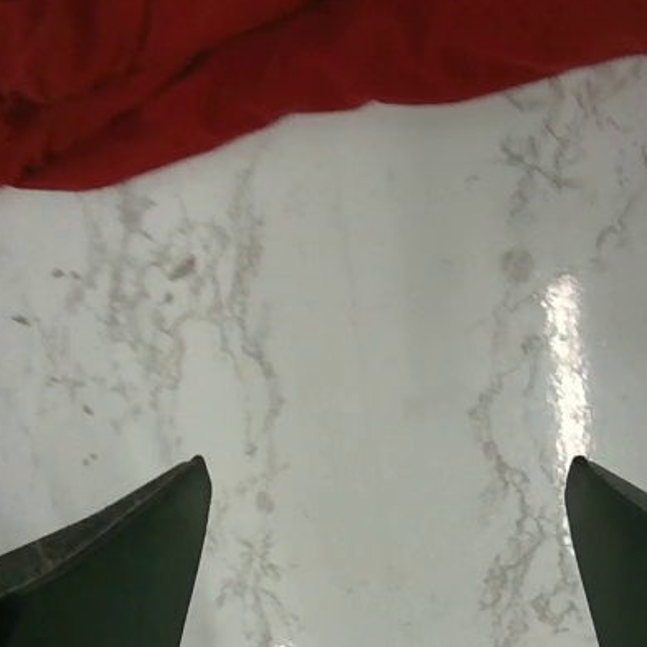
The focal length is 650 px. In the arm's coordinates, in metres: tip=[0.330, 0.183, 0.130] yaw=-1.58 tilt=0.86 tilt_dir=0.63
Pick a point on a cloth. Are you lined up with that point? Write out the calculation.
Cloth: at (61, 89)
Spot straight below the gripper: (564, 387)
Error right in the picture ≈ -0.249 m
Error up in the picture ≈ 0.131 m
Picture right, in the arm's axes = (cos(yaw), sin(yaw)) = (cos(-1.58), sin(-1.58)) = (-0.009, -1.000)
Picture up, in the arm's axes = (-sin(yaw), cos(yaw)) = (1.000, -0.009)
Move = error right × picture right + error up × picture up = -0.249 × (-0.009, -1.000) + 0.131 × (1.000, -0.009) = (0.133, 0.248) m
Goal = tip + move = (0.330, 0.183) + (0.133, 0.248) = (0.463, 0.431) m
Length of the move = √(0.133² + 0.248²) = 0.281 m
Lined up (within 0.02 m)? 0.281 ≥ 0.02, so no
